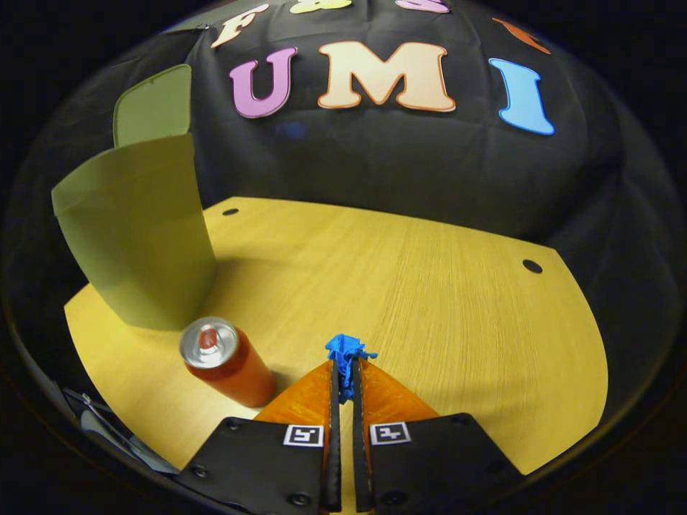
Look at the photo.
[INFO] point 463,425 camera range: 2.2 inches
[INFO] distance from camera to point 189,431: 5.5 inches
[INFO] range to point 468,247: 19.1 inches
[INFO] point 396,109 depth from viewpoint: 19.1 inches
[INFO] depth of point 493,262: 16.9 inches
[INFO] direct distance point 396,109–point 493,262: 19.1 inches
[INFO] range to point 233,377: 5.5 inches
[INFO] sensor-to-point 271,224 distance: 22.5 inches
